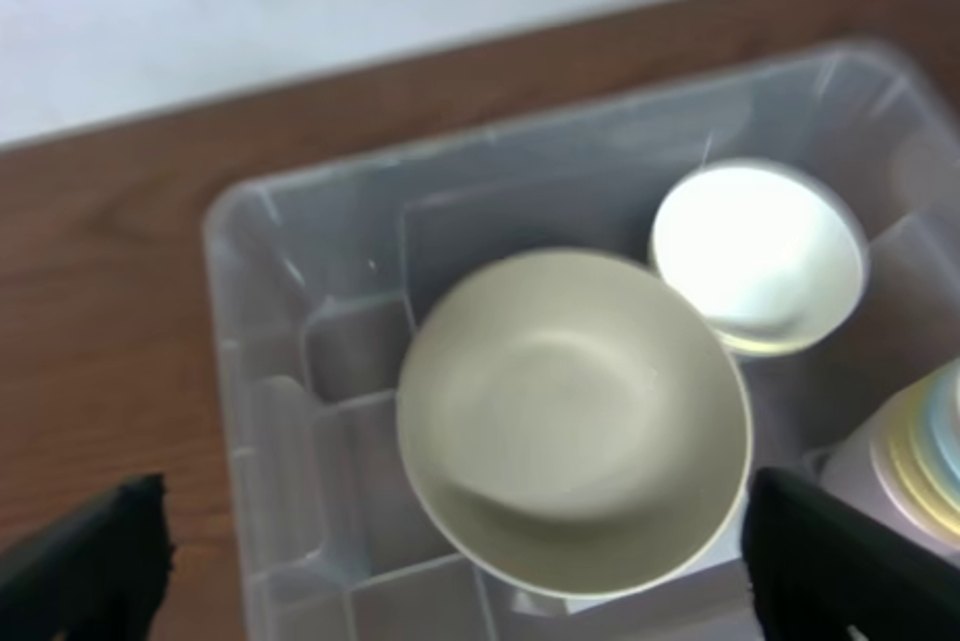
- How far must the arm move sideways so the gripper is aligned with the cream bowl at [573, 411], in cm? Tell me briefly.
- Just about 7.1 centimeters to the right.
- how far do I still have to push forward to be even with the container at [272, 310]
(Unit: cm) Tell me briefly.
- 25.9 centimeters from the fingertips.
- how far ahead along the gripper direction is the cream bowl at [573, 411]
(Unit: cm) Tell me briefly.
- 22.5 centimeters ahead.
- Say the depth of the white bowl at [753, 249]. (Unit: cm) Tell me briefly.
- Somewhere near 40.1 centimeters.
- What's the sideways correction so the jaws line up with the white bowl at [753, 249], in cm? Tell me briefly.
- 18.6 centimeters to the right.
- Is the target, the container, left or right of where the fingers are? Tell me briefly.
- Left, I think.
